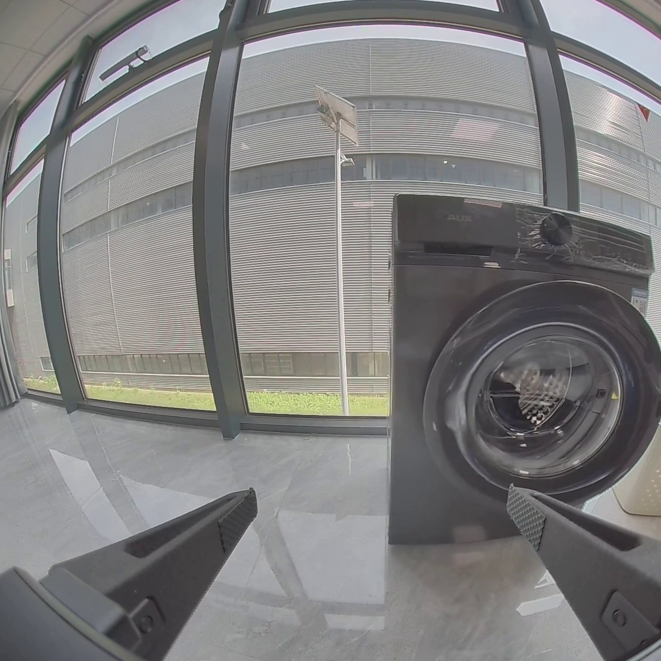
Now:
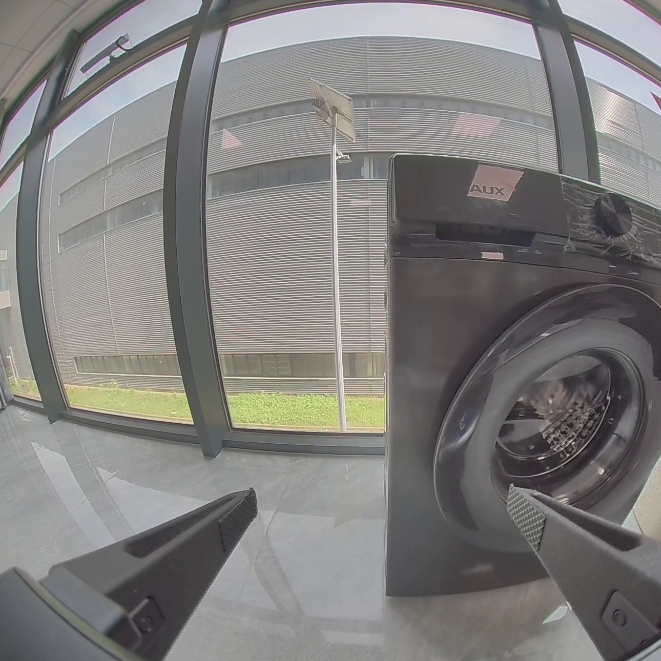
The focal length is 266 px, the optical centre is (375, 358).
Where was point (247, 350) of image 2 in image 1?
[265, 340]
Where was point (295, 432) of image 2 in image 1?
[306, 415]
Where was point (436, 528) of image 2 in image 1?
[429, 474]
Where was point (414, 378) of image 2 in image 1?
[410, 348]
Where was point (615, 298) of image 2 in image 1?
[562, 292]
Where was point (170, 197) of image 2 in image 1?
[199, 200]
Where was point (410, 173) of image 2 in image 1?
[409, 205]
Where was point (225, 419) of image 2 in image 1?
[243, 405]
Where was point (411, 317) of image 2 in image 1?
[408, 305]
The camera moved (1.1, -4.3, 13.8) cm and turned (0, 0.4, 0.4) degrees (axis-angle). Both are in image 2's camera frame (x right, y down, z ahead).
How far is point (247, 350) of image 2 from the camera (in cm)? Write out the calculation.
Same point in image 1: (265, 340)
Lens distortion: too large to triangulate
Depth by eye ~ 100.5 cm
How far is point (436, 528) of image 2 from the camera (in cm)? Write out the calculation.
Same point in image 1: (429, 474)
Lens distortion: too large to triangulate
Depth by eye ~ 40.3 cm
